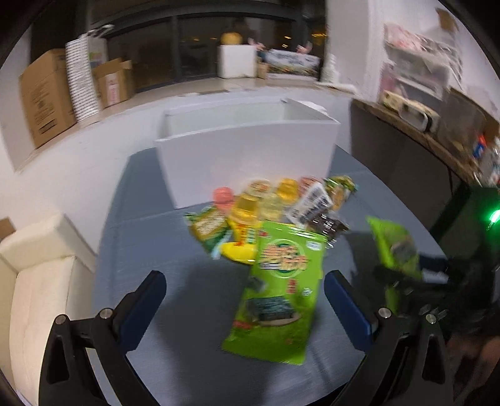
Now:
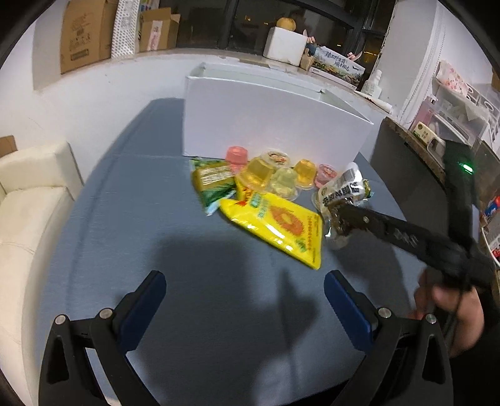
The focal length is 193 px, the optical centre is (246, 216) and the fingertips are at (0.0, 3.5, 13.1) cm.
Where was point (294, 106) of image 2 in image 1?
[260, 137]
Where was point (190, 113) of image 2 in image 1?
[171, 171]
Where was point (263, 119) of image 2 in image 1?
[236, 157]
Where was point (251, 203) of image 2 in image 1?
[248, 241]
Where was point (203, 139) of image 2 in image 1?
[190, 188]
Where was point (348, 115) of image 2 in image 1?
[314, 124]
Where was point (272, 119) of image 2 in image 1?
[244, 154]
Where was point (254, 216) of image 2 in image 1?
[254, 251]
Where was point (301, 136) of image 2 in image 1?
[274, 159]
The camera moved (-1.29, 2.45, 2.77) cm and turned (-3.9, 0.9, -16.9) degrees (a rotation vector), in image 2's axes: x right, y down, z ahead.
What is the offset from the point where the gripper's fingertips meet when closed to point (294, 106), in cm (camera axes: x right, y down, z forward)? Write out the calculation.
Same point in image 1: (260, 137)
Lens distortion: too large to triangulate
Estimated depth ≈ 21.9 cm
Right of the camera ≈ 6.3 cm
Down from the camera ≈ -14.4 cm
Offset = (right, down, depth) - fingertips = (6.3, -14.4, 21.9) - (0.0, 3.5, 13.1) = (6.3, -17.9, 8.8) cm
Between the fingers? no
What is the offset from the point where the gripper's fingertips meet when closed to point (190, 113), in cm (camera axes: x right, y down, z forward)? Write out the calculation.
Same point in image 1: (171, 171)
Lens distortion: too large to triangulate
Estimated depth ≈ 21.4 cm
Right of the camera ≈ -7.2 cm
Down from the camera ≈ -13.1 cm
Offset = (right, down, depth) - fingertips = (-7.2, -13.1, 21.4) - (0.0, 3.5, 13.1) = (-7.2, -16.6, 8.3) cm
Between the fingers? no
